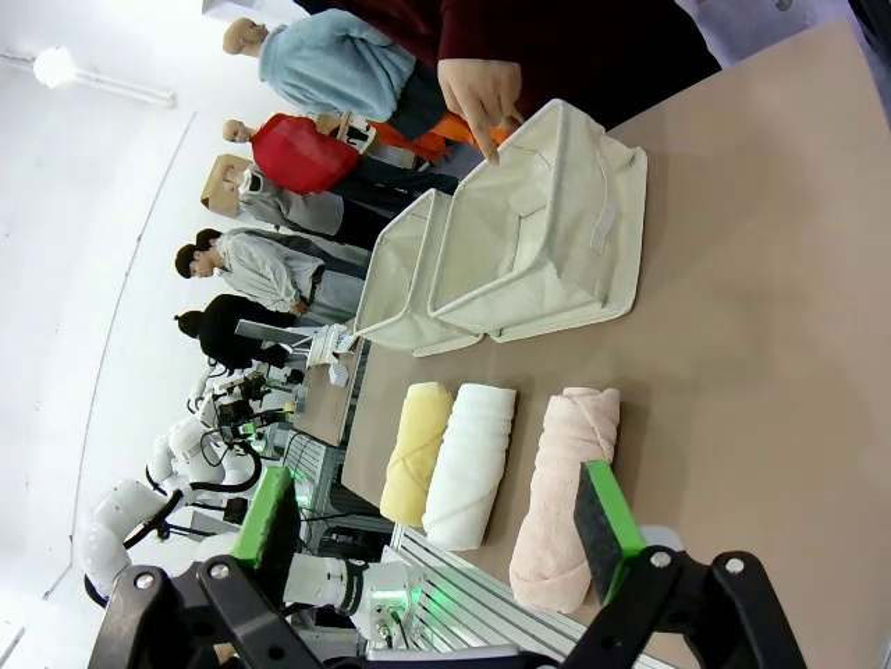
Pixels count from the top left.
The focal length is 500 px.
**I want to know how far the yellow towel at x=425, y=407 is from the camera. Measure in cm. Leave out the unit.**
77

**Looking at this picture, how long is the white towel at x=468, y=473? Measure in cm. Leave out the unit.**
21

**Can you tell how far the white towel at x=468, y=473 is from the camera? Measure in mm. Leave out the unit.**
601

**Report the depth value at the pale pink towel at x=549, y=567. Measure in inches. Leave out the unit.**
16

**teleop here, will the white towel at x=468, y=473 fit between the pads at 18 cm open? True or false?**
true

